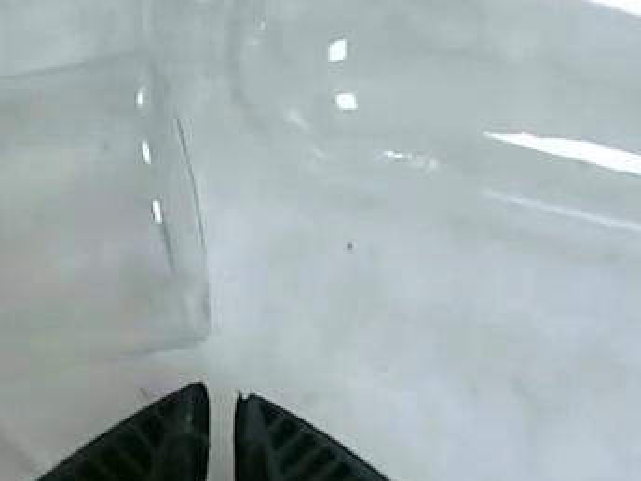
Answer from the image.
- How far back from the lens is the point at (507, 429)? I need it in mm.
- 134 mm.
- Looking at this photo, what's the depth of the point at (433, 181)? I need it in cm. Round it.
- 14 cm.
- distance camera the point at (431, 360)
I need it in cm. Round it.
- 14 cm.
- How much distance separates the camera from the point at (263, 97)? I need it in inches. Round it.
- 6 in.
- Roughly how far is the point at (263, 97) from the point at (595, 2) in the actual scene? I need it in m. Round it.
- 0.06 m.
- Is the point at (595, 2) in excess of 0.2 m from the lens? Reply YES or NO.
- NO.
